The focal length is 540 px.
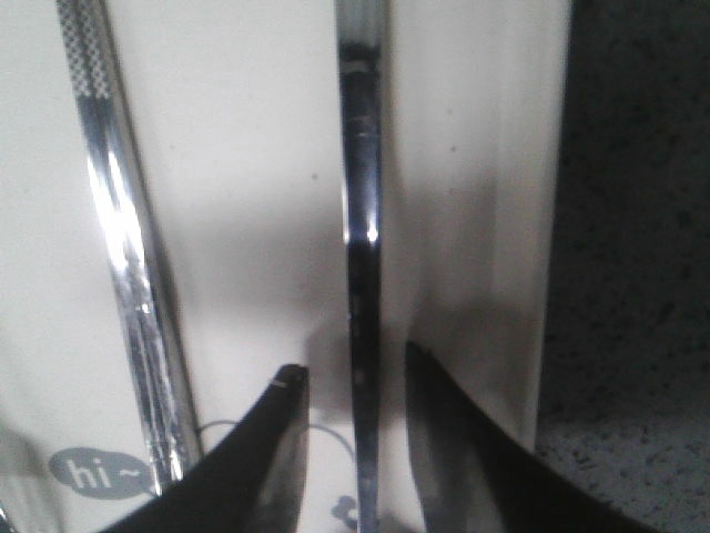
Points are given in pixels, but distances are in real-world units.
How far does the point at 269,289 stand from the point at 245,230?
1.5 centimetres

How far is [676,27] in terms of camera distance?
0.096 meters

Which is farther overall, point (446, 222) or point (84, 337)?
point (84, 337)

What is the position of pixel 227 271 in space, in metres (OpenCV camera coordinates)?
(-0.028, 0.004, 0.126)

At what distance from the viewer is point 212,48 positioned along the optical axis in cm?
10.8

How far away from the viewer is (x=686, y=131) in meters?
0.101

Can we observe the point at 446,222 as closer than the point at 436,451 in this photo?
No

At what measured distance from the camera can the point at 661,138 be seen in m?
0.102

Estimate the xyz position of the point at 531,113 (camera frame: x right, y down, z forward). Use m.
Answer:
(0.033, -0.026, 0.102)

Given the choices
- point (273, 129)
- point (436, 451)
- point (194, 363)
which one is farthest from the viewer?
point (194, 363)

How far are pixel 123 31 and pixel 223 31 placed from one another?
0.021 meters

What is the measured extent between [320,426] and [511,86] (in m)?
0.090

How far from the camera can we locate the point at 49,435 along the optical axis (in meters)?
0.152

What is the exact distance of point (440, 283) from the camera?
0.118 metres

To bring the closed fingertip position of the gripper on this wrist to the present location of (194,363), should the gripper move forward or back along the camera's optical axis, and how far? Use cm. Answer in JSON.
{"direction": "forward", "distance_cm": 2.0}

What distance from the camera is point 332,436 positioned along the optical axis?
13.7 cm

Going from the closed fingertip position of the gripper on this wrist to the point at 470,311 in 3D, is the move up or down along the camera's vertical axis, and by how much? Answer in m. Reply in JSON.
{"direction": "up", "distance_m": 0.019}

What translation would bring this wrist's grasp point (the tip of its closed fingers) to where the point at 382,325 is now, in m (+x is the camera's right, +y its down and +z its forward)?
(0.004, -0.016, 0.008)

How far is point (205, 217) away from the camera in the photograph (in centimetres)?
12.2

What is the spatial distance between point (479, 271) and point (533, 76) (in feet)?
0.130

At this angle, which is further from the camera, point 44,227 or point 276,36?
point 44,227

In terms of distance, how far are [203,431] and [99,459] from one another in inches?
1.34

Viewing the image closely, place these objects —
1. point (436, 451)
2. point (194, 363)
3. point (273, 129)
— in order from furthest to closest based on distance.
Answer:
point (194, 363)
point (273, 129)
point (436, 451)

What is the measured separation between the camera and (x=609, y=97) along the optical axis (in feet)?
0.332

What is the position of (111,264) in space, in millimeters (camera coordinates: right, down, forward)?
(-56, 3, 129)

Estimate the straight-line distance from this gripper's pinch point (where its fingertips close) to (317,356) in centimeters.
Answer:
1.9

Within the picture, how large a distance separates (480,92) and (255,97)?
0.145ft
